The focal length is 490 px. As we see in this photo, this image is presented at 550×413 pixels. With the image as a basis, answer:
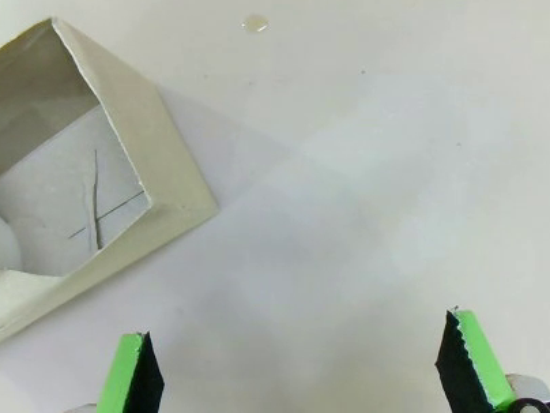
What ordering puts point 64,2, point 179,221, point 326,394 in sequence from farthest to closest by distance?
1. point 64,2
2. point 326,394
3. point 179,221

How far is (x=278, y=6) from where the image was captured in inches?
9.81

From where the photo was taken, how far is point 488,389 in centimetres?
9.7

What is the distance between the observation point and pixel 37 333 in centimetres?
25.3

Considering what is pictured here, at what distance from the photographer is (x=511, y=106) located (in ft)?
0.758

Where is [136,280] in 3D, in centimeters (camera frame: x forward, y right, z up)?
(24.8, -7.2, -3.8)

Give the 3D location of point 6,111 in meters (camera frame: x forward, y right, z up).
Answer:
(0.209, -0.128, 0.046)

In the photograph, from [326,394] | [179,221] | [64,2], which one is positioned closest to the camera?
[179,221]

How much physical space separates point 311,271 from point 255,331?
41mm

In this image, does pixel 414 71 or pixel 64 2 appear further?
pixel 64 2

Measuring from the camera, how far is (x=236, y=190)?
0.804ft

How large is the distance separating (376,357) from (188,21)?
0.202m

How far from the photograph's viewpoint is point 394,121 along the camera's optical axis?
0.238m

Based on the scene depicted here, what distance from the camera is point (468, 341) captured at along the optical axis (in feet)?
0.372

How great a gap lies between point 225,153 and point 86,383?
14.8 centimetres

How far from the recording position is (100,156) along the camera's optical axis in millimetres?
255

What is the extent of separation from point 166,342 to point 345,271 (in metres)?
0.098

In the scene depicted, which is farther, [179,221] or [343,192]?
[343,192]

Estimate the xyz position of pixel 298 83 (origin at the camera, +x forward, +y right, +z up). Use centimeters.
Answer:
(24.5, 1.2, 6.2)

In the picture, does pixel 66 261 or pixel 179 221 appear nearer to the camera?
pixel 179 221

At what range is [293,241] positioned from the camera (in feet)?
0.787

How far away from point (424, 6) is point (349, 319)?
167 millimetres

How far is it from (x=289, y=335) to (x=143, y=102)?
0.130 m
